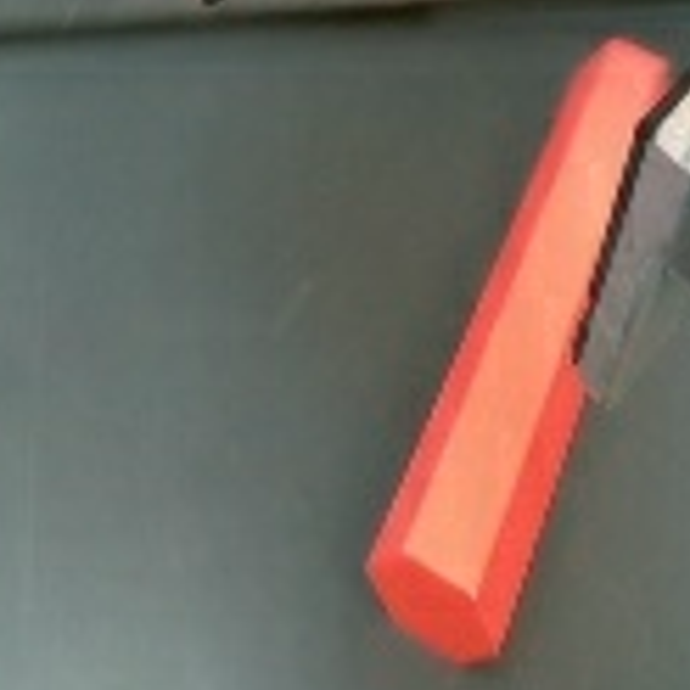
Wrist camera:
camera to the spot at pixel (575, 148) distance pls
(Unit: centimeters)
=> 24.7
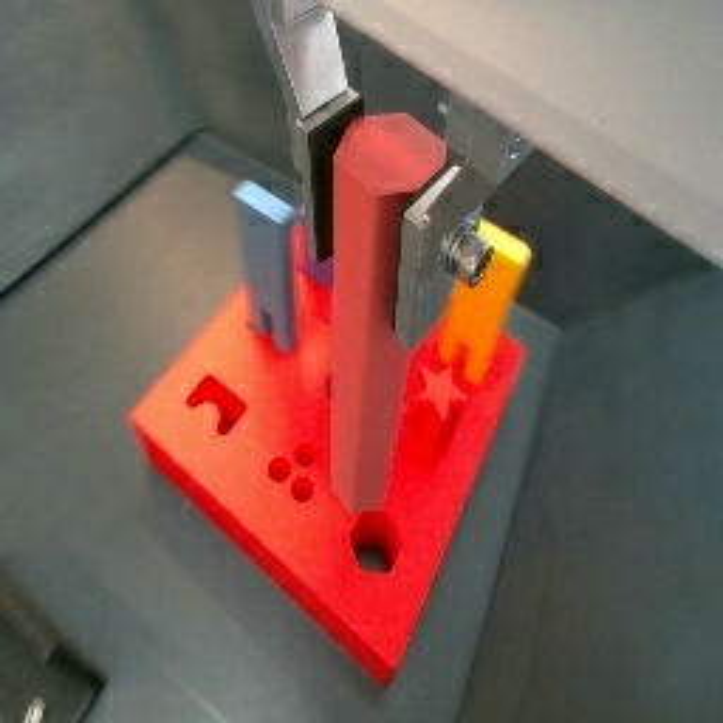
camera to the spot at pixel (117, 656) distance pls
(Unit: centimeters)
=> 29.5
